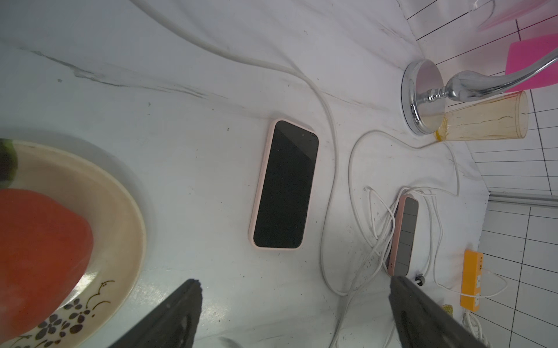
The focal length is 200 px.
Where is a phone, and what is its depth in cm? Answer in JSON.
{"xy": [280, 213], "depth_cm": 24.6}
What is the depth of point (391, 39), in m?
0.374
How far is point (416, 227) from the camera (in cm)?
40.6
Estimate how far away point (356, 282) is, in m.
0.339
